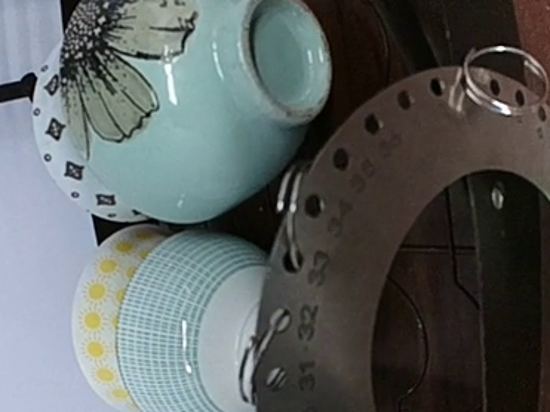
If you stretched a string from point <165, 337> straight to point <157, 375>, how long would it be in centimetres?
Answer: 1.9 centimetres
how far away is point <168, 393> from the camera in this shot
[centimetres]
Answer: 21.4 centimetres
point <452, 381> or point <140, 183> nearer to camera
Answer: Point <140, 183>
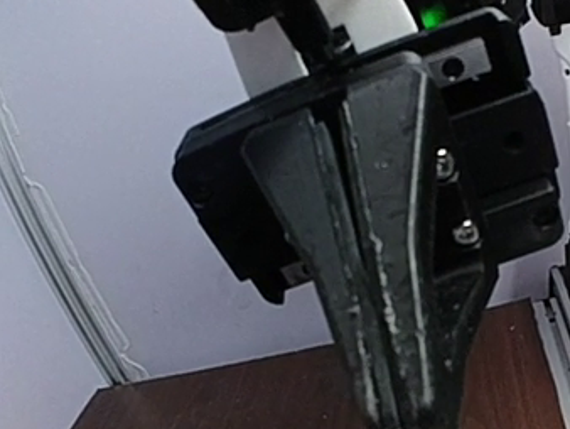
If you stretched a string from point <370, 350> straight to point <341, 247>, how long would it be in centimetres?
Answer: 2.2 centimetres
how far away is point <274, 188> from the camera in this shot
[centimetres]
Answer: 12.3 centimetres
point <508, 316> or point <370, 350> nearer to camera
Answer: Point <370, 350>
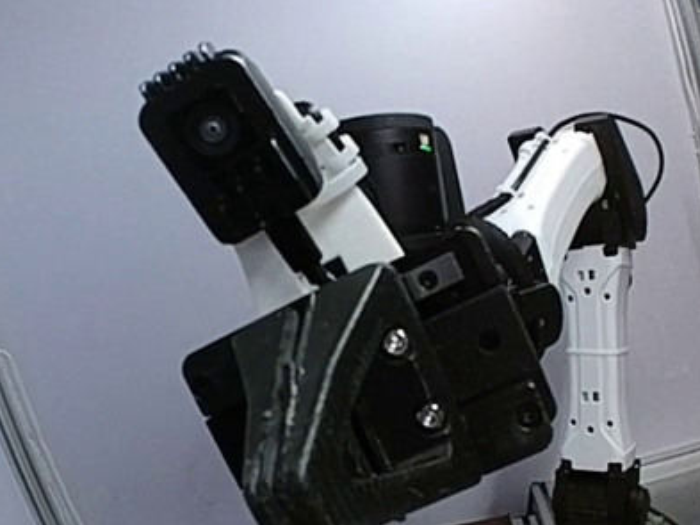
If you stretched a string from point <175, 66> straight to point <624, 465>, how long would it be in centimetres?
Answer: 47.1 centimetres
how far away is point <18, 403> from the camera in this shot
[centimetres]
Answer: 78.5 centimetres
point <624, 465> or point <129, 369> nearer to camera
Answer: Point <624, 465>
